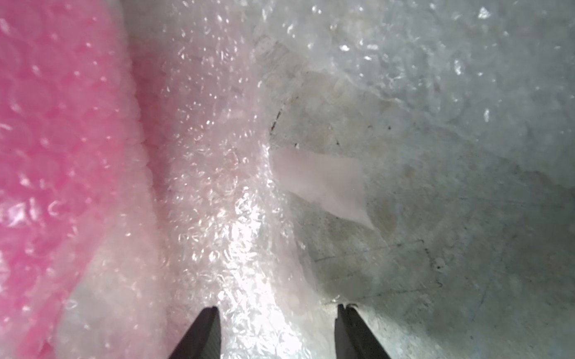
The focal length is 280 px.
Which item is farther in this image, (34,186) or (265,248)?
(265,248)

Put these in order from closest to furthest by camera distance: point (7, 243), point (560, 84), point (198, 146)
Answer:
1. point (7, 243)
2. point (560, 84)
3. point (198, 146)

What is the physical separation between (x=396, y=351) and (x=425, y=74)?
0.099 meters

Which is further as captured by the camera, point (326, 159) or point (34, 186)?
point (326, 159)

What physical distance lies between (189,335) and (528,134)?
0.121 metres

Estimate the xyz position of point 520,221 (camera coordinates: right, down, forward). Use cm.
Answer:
(7.8, 1.3, 10.1)

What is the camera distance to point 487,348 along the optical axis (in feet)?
0.356

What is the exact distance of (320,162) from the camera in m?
0.113

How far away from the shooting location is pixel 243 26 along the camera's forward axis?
0.364ft

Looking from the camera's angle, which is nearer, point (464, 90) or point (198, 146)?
point (464, 90)

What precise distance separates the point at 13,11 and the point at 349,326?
120 mm

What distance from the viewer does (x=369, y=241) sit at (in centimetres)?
11.3

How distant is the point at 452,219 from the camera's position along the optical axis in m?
0.105

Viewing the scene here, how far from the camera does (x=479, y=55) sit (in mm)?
96

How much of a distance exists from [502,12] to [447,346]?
11.1cm

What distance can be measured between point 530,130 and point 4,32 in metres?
0.153

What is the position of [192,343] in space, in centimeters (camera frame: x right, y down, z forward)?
(-2.6, 4.2, 7.6)

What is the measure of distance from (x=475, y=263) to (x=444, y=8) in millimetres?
83

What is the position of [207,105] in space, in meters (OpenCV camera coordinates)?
(-0.036, -0.031, 0.121)

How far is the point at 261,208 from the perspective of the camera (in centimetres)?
11.9

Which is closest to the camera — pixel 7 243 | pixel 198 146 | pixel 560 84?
pixel 7 243

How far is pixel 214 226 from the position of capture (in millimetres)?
124

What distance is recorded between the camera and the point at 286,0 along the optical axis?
106 mm
